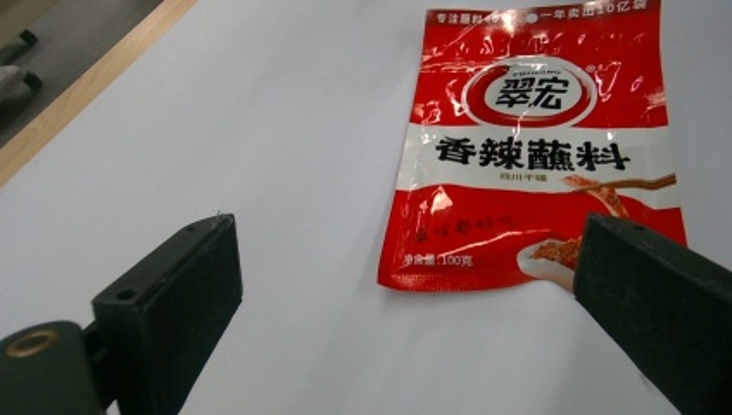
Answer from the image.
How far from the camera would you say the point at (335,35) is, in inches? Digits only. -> 13.2
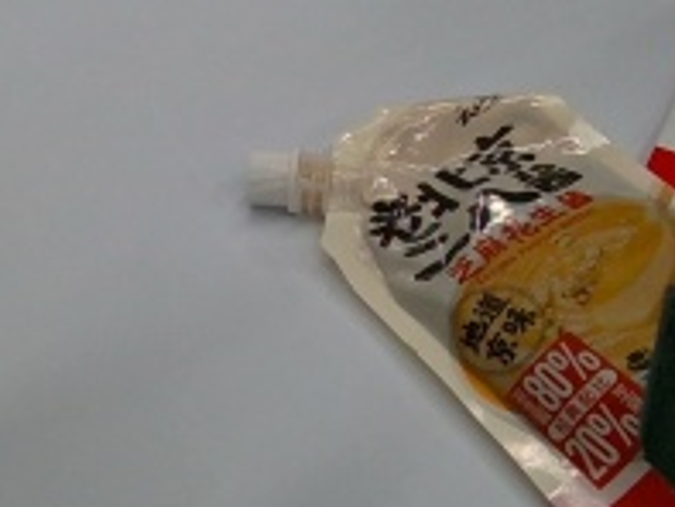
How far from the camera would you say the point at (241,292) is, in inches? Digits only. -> 8.7
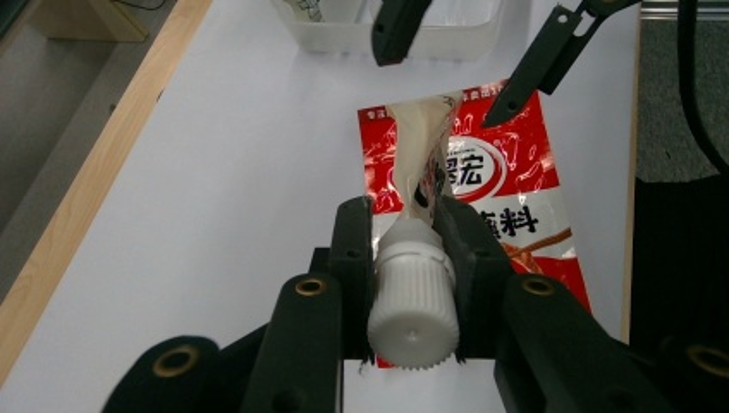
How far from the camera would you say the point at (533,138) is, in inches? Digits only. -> 12.0
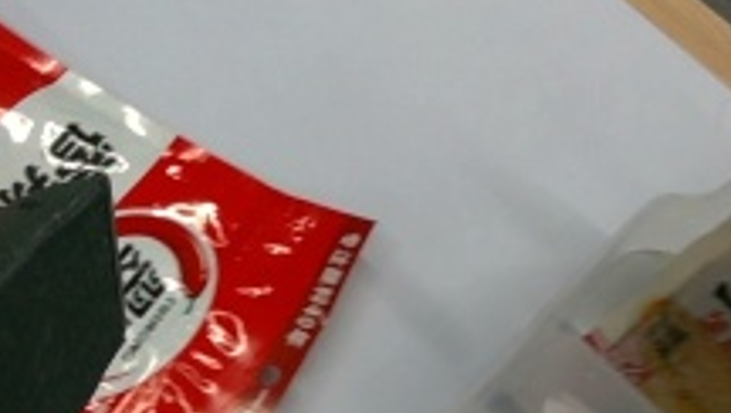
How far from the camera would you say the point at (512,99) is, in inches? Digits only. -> 15.7
